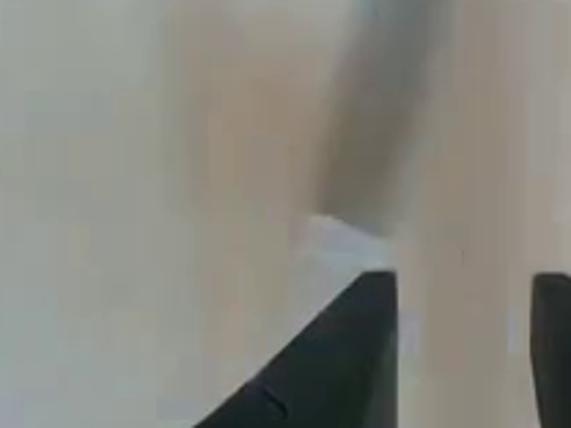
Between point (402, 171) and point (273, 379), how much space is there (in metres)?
0.11

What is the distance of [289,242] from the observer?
181 mm

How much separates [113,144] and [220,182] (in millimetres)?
21

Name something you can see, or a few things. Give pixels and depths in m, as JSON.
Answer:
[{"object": "blurred brush", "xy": [404, 12], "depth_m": 0.175}]

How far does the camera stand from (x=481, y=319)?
196mm

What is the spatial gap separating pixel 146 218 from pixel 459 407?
0.270 feet

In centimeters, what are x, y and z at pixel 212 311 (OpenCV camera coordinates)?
(-1.4, 1.9, 18.1)

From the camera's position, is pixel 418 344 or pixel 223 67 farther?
pixel 418 344

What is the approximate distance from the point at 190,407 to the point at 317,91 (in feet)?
0.22

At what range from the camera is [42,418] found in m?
0.18

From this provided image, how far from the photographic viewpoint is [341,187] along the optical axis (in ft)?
0.59

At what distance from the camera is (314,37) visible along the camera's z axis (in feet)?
0.56

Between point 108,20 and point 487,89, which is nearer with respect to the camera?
point 108,20

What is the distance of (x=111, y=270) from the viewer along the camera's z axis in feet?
0.57

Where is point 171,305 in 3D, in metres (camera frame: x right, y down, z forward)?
(-0.022, 0.018, 0.179)

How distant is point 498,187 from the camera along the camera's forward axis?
190 mm

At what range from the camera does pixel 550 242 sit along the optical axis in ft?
0.64
